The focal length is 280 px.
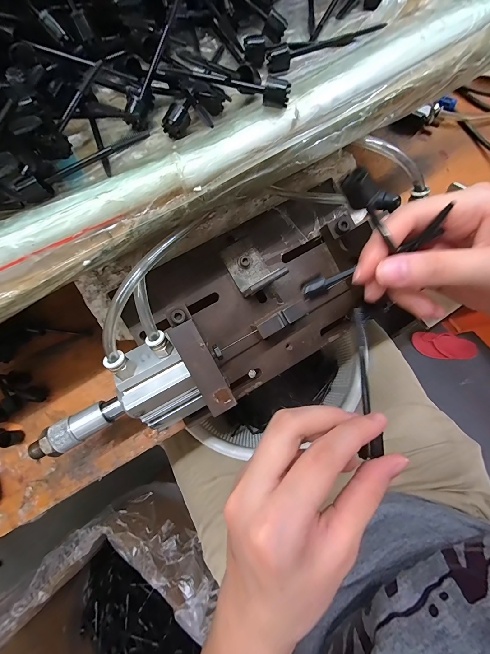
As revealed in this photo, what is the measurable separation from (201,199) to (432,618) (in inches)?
12.83

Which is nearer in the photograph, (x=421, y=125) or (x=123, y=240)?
(x=123, y=240)

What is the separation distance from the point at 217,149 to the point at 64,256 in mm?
117

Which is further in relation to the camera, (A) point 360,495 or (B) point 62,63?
(B) point 62,63

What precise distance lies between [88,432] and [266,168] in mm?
239

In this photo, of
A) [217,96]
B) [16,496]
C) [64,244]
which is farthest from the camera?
[16,496]

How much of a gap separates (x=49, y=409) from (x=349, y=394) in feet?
1.395

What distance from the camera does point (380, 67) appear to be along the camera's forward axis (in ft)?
0.649

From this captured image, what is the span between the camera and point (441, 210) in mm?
149

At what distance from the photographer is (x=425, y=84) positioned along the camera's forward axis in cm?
21.4

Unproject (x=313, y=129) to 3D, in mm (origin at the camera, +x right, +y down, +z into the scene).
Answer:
(48, -138, 195)

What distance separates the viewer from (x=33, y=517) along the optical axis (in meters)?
0.263

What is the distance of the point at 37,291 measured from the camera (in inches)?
6.85

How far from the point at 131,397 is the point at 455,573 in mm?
266

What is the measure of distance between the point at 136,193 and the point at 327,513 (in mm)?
210

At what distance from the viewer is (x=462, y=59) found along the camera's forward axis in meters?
0.217

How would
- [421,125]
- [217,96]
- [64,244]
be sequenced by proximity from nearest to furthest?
1. [64,244]
2. [217,96]
3. [421,125]

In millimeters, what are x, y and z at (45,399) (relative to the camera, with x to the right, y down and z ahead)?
(-204, 74, 284)

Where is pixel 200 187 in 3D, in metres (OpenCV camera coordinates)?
(-0.029, -0.090, 0.181)

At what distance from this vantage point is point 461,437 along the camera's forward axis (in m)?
0.417

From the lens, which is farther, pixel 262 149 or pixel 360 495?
pixel 262 149

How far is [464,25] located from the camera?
21.4 centimetres

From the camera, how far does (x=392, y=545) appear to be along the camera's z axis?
0.275 metres
